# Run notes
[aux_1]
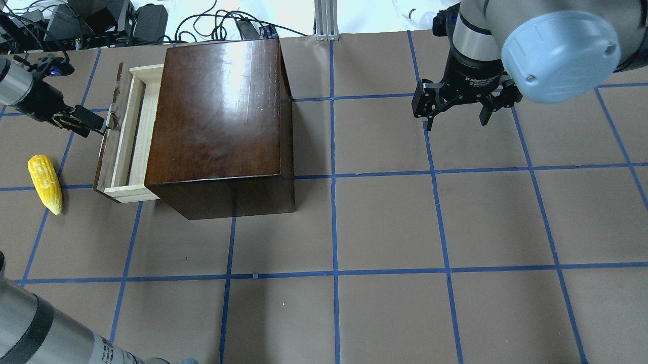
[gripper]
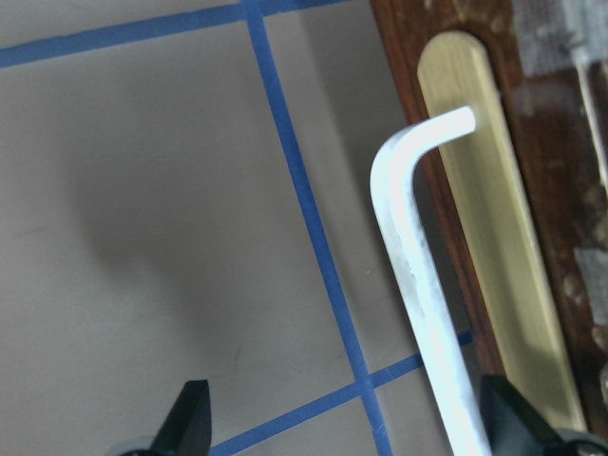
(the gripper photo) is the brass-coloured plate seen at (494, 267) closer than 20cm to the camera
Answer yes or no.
yes
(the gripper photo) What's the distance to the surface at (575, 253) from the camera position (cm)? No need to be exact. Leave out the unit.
13
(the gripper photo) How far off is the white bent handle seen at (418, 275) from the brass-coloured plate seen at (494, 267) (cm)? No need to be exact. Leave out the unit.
4
